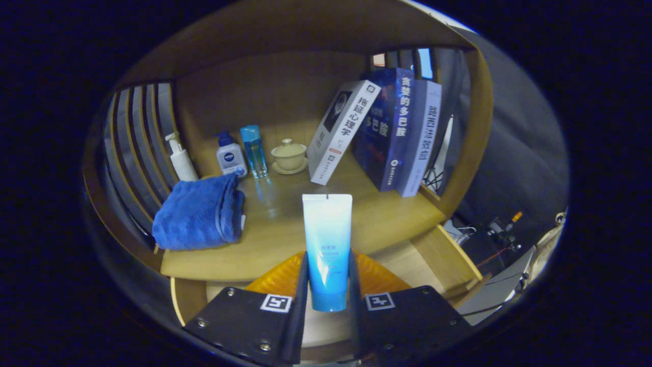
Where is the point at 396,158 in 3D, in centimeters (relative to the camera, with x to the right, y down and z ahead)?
(11.9, -6.6, 27.7)

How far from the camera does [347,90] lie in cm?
29.6

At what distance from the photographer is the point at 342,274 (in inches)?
4.75

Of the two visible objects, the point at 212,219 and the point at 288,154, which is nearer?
the point at 212,219

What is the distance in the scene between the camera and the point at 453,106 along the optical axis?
2.026ft

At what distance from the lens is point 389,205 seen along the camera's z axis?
290 mm

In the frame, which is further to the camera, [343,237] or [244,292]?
[343,237]

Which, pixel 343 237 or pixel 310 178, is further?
pixel 310 178

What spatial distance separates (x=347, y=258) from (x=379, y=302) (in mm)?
67

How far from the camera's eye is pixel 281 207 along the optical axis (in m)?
0.293

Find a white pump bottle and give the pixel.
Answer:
(181,158)

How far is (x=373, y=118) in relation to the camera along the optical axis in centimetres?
29.3

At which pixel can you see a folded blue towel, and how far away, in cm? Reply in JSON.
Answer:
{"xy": [198, 214], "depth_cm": 19.0}

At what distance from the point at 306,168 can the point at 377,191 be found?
0.186m

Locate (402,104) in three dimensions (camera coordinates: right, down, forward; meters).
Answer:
(0.113, -0.153, 0.210)

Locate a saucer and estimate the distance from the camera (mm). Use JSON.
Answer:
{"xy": [289, 171], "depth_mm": 372}

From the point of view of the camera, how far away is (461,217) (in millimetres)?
863

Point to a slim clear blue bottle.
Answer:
(253,151)

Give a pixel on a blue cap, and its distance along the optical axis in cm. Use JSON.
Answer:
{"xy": [225, 139], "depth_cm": 30.5}

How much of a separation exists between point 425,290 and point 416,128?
0.258m

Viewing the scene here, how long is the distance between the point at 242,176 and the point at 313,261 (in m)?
0.341

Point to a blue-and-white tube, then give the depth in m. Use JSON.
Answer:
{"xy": [327, 239], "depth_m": 0.123}

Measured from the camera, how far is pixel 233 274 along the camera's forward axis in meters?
0.174
